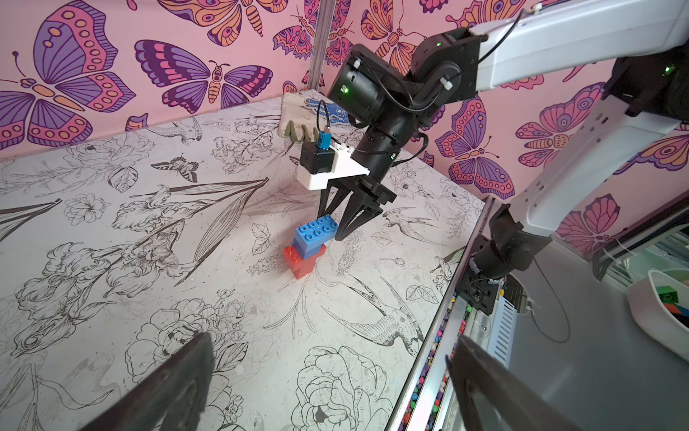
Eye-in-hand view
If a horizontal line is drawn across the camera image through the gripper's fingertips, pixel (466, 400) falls below it.
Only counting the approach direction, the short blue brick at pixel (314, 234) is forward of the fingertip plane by 24.1 cm.
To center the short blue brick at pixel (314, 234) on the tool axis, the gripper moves 2.9 cm left and 10.2 cm down.
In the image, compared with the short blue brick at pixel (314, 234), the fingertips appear lower.
